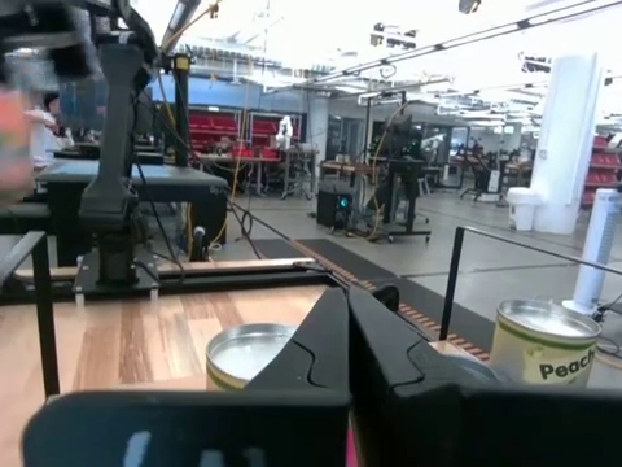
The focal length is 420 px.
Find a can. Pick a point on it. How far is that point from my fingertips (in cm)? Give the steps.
Where the fingertips would meet: at (340, 307), depth ≈ 10.9 cm
Can: at (547, 335), depth ≈ 28.7 cm
Ahead = object depth - fingertip depth = 28.7 - 10.9 = 17.8 cm
Right of the fingertips ≈ 15.9 cm
Down from the fingertips ≈ 5.0 cm
Distance = √(ahead² + right² + down²) = √(17.8² + 15.9² + 5.0²) = 24.4 cm
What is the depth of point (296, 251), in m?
3.676
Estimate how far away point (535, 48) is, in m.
4.635
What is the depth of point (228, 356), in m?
0.230
